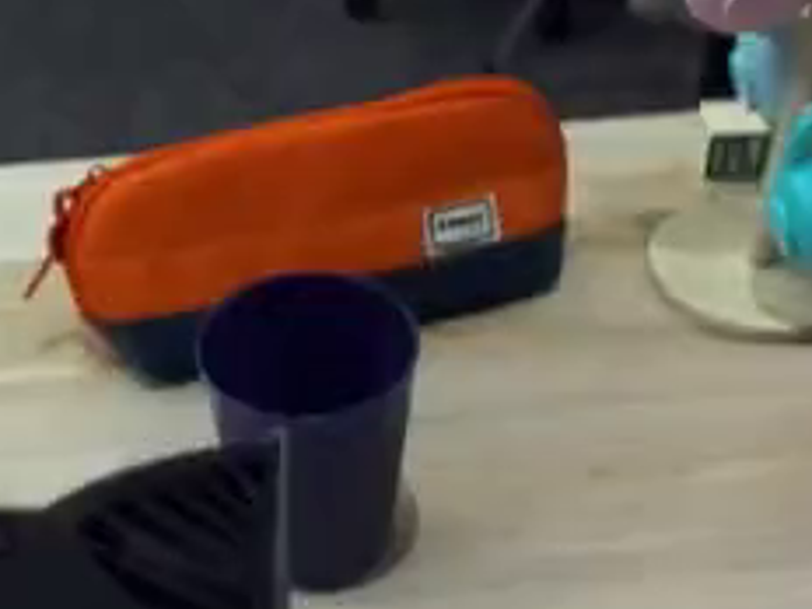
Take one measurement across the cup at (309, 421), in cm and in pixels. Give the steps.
Actual size: about 11.7 cm
Endpoints: (309, 274), (309, 589)
Size in the image = 589 - 274 = 315 px
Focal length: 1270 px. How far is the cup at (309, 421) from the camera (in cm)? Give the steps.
Depth = focal length * actual size / size in the image = 1270 * 11.7 / 315 = 47.2 cm
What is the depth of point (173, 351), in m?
0.566
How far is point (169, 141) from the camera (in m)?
2.489
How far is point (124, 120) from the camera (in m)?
2.560
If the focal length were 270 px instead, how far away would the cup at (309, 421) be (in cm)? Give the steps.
Depth = focal length * actual size / size in the image = 270 * 11.7 / 315 = 10.0 cm
